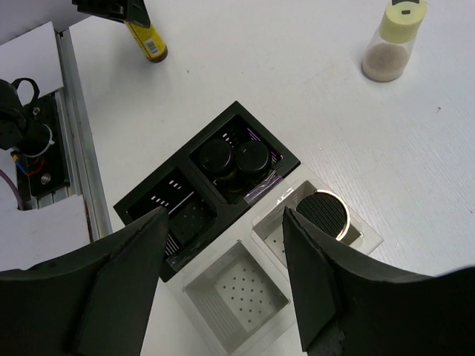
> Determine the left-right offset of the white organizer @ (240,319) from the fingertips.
0.4 in to the right
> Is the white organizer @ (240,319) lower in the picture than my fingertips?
Yes
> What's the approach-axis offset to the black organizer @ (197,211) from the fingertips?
About 5.9 in
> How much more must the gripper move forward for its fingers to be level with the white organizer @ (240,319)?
About 0.6 in
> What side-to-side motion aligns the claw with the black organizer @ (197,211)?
2.1 in to the left
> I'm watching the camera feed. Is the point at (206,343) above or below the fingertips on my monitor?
Below
